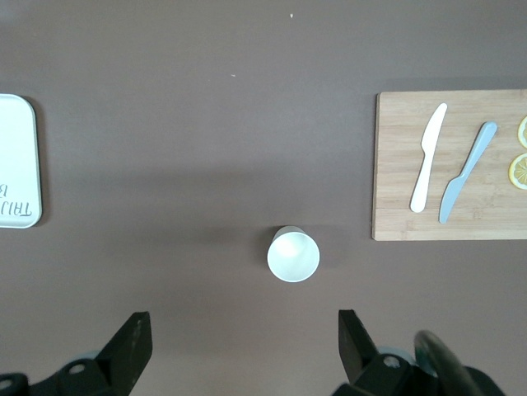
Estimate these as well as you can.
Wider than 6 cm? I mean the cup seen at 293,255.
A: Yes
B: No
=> A
